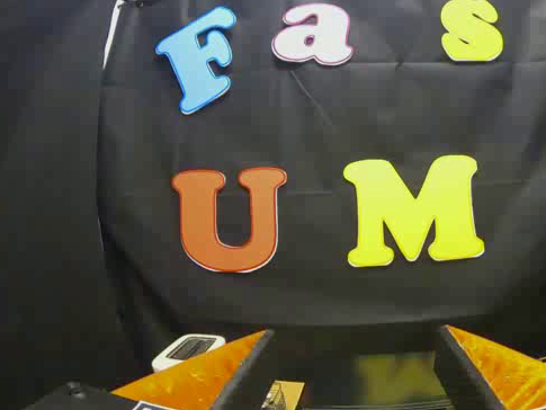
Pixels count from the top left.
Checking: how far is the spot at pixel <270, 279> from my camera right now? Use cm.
91.3 cm
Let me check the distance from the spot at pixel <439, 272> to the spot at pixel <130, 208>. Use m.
0.866 m
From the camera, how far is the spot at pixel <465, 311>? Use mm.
777 mm
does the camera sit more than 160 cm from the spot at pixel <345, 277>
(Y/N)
N
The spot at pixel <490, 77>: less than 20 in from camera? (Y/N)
N
